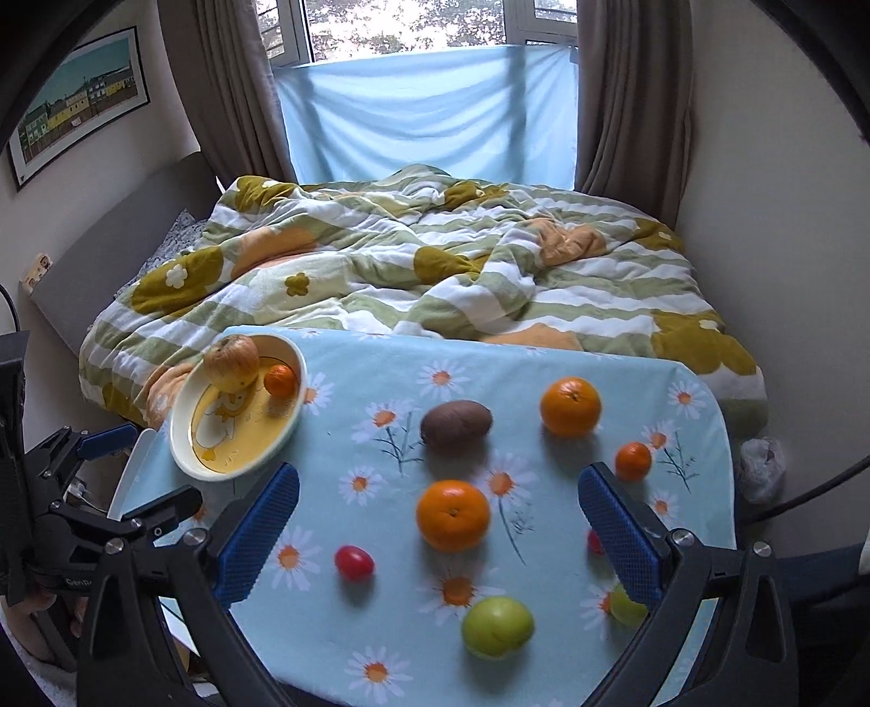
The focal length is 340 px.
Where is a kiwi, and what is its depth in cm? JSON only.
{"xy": [457, 426], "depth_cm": 28.8}
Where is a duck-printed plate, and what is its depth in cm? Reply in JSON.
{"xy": [185, 452], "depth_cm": 30.4}
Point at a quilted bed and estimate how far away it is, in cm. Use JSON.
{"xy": [435, 261], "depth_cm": 73.7}
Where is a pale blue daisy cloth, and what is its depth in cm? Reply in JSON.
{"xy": [370, 435], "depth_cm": 32.7}
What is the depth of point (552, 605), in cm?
21.1
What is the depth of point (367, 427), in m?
0.334
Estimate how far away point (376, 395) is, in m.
0.358
